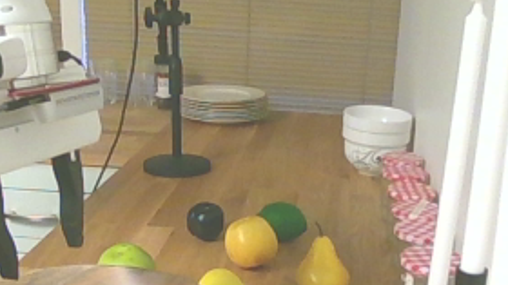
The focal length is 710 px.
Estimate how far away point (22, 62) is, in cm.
59.9
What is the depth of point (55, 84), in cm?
66.7
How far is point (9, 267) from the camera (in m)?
0.636
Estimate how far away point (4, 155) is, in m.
0.612
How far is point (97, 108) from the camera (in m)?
0.724
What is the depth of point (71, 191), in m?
0.703
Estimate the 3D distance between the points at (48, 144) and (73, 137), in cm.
3.6
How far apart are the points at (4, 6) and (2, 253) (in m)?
0.214
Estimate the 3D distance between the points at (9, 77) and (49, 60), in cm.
4.3
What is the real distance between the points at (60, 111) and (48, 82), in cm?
3.3
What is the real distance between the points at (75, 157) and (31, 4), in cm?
16.1
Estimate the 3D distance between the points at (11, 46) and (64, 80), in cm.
9.1
